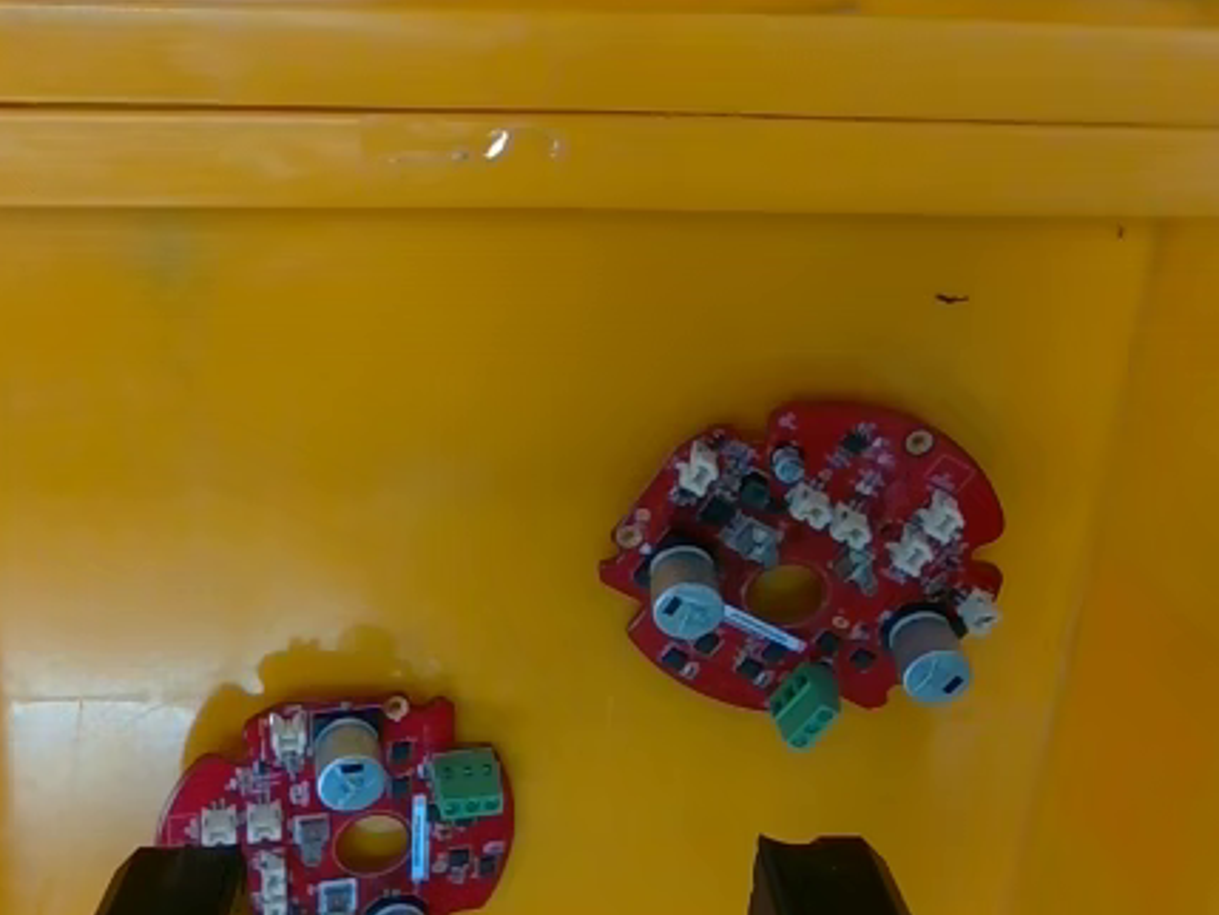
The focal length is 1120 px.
**Confirm or deny: the silver cylinder at column 350, row 765 is wider than 0.028 meters. Return a boolean.**
False

**Guess how far the silver cylinder at column 350, row 765 is from the lens. Answer in a sentence.**
The camera is separated from the silver cylinder at column 350, row 765 by 0.261 meters.

